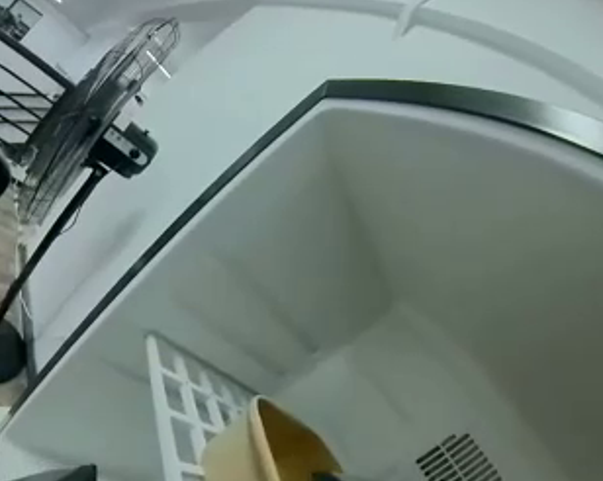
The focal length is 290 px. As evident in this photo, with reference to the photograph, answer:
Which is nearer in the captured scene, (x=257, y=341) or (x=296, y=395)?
(x=257, y=341)

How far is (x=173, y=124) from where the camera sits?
126.3 centimetres

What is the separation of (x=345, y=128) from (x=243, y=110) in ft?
3.327

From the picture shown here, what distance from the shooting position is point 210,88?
51.29 inches

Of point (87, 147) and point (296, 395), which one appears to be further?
point (87, 147)

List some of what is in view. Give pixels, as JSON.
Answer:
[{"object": "white wire shelf", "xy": [185, 425]}]

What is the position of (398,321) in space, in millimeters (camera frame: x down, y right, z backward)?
(73, 96, -288)

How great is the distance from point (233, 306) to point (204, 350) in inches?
1.89

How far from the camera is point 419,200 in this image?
0.559 ft

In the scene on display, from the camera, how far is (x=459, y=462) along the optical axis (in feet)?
0.618

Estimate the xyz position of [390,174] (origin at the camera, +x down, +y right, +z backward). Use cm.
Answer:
(-3.7, 5.0, -17.8)

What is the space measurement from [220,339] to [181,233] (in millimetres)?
94

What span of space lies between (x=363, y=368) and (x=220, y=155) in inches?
35.07

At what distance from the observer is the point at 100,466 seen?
0.206 meters

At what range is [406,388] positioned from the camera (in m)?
0.246

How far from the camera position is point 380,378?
0.856 ft

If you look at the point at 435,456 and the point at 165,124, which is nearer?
the point at 435,456

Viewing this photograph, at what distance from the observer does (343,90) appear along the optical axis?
7.52 inches
